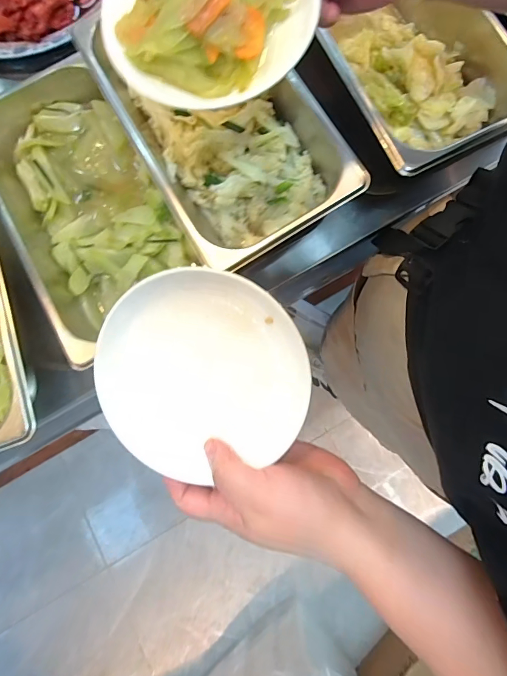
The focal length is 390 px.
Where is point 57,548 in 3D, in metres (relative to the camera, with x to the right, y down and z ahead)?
(-0.579, 0.599, 1.361)

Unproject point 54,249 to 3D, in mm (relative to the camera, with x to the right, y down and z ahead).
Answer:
(-219, -107, 439)

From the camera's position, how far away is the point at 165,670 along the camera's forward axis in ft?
4.326

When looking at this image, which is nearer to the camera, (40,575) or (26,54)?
(26,54)

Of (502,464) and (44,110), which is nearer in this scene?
(502,464)

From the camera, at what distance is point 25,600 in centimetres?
138.4

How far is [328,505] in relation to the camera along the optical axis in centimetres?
26.2

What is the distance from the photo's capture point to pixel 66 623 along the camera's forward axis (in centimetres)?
145.5

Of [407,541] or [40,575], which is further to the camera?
[40,575]

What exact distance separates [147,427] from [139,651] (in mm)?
1316

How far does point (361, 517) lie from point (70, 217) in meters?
0.418

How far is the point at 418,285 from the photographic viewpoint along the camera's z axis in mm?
343

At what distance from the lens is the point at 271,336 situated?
0.263 meters

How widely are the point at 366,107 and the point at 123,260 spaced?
0.300 meters

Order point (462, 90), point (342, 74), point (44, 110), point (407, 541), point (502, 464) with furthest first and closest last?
point (44, 110) > point (462, 90) > point (342, 74) > point (407, 541) > point (502, 464)

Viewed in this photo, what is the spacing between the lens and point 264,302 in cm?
25.1

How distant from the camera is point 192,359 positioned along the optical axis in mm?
280

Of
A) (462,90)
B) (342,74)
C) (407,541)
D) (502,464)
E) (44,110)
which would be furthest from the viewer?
(44,110)

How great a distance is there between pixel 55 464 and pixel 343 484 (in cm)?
129.6

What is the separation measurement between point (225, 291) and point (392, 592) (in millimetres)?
206

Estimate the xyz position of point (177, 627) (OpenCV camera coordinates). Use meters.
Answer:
(-0.207, 0.799, 1.326)

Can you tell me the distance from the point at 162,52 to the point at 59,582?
151.9 cm

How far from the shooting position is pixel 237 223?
421 millimetres
